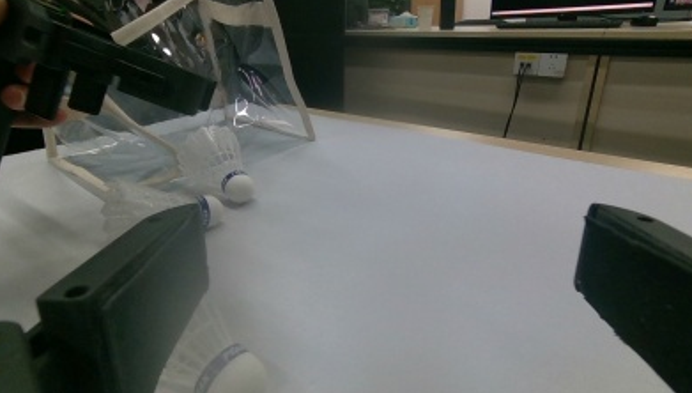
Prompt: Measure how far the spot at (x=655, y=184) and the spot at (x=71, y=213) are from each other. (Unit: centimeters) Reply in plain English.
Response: Taking depth into account, the spot at (x=655, y=184) and the spot at (x=71, y=213) are 52.2 cm apart.

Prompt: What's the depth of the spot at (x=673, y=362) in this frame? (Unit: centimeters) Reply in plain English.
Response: Measured from the camera, the spot at (x=673, y=362) is 6.2 cm away.

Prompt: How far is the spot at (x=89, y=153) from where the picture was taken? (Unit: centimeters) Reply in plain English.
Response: The camera sees the spot at (x=89, y=153) at a depth of 48.1 cm.

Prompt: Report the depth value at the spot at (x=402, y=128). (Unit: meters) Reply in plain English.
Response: The spot at (x=402, y=128) sits 0.531 m from the camera.

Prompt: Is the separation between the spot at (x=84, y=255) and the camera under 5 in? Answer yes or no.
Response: No

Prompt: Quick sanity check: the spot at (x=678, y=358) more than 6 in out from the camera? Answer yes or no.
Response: No

